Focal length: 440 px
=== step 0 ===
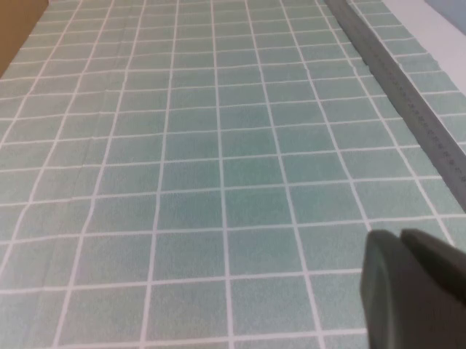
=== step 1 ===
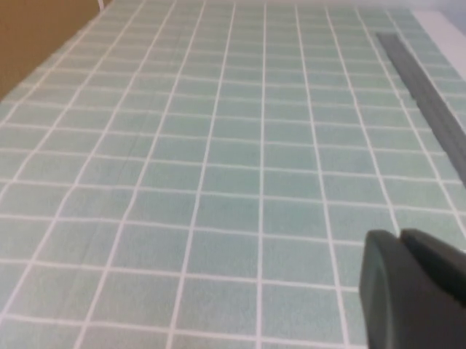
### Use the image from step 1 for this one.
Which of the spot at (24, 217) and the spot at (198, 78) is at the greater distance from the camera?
spot at (198, 78)

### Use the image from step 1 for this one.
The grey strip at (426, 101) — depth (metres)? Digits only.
0.481

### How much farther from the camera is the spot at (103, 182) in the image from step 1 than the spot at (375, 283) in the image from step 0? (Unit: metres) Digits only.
0.249

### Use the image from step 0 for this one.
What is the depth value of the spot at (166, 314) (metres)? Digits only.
0.257

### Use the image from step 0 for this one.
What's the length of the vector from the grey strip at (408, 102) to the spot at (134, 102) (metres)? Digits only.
0.266

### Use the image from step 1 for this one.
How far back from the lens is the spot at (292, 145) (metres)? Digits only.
0.402

